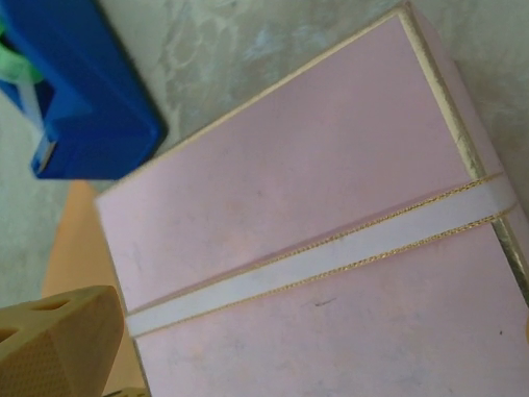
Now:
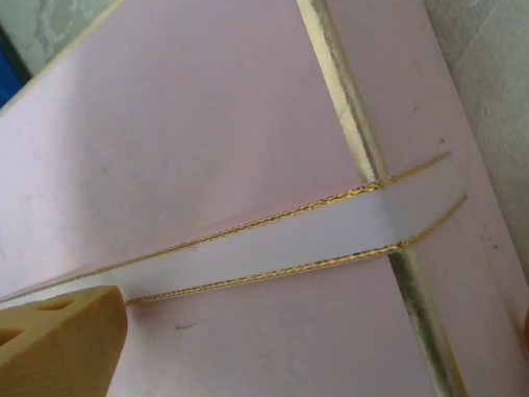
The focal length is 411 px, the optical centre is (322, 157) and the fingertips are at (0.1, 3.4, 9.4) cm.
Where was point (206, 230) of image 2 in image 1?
[351, 225]
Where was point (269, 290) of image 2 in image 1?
[402, 261]
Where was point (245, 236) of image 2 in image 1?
[387, 223]
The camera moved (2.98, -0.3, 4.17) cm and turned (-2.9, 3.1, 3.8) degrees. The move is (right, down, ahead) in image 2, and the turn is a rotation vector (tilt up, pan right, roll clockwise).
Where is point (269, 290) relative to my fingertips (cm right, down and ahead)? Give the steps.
Match in image 1: (402, 261)
Lens distortion: small
With the camera's turn undone = (402, 261) rotated by (2.9, -3.1, -3.8) degrees = (384, 234)
Parallax in x = 384 - 269 = 115 px
Pixels from centre = 384 - 322 = 62 px
Depth = (focal length * move right - pixels from centre * move ahead) / parallax = (411 * 2.98 - 62 * 4.17) / 115 = (1224.78 - 258.54) / 115 = 966.24 / 115 = 8.4 cm
Right of the camera = (x - centre x) * depth / focal length = (269 - 322) * 8.4 / 411 = -1.1 cm
Down from the camera = (y - centre y) * depth / focal length = (290 - 157) * 8.4 / 411 = 2.7 cm
From the fingertips = (right, down, depth) - fingertips = (-1.1, 2.7, 8.4) - (0.1, 3.4, 9.4) = (-1.2, -0.7, -1.0) cm
If I closed now, would that point be between the fingertips? maybe
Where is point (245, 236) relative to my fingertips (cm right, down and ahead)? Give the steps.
Match in image 1: (387, 223)
Lens distortion: small
With the camera's turn undone = (387, 223) rotated by (2.9, -3.1, -3.8) degrees = (368, 198)
Parallax in x = 368 - 245 = 123 px
Pixels from centre = 368 - 322 = 46 px
Depth = (focal length * move right - pixels from centre * move ahead) / parallax = (411 * 2.98 - 46 * 4.17) / 123 = (1224.78 - 191.82) / 123 = 1032.96 / 123 = 8.4 cm
Right of the camera = (x - centre x) * depth / focal length = (245 - 322) * 8.4 / 411 = -1.6 cm
Down from the camera = (y - centre y) * depth / focal length = (236 - 157) * 8.4 / 411 = 1.6 cm
From the fingertips = (right, down, depth) - fingertips = (-1.6, 1.6, 8.4) - (0.1, 3.4, 9.4) = (-1.7, -1.8, -1.0) cm
If I closed now, would that point be between the fingertips? no
